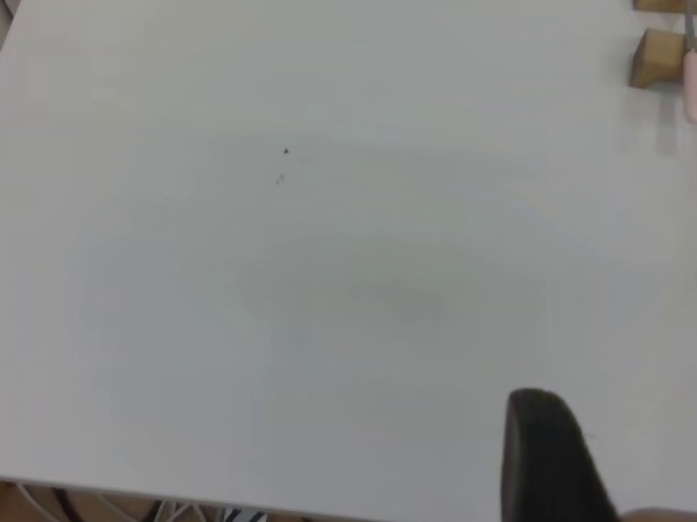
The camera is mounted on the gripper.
The real-world distance between pixel x=480, y=436 and the spoon at x=689, y=47 is approximately 51.4 centimetres.
Comparing how far pixel x=465, y=381 and pixel x=347, y=113 are from the camera, the nearer is pixel x=465, y=381.
The spoon at x=689, y=47 is at a depth of 54.7 centimetres.
In this image, the depth of pixel x=571, y=250 is roughly 51.8 centimetres.
The Euclidean distance from pixel x=347, y=113 to pixel x=555, y=345 measures 21.1 centimetres.
From the camera's viewpoint, the closer of pixel x=480, y=436 and pixel x=555, y=345 is pixel x=480, y=436.
The distance between the lens and pixel x=431, y=94 is 57.2 centimetres.
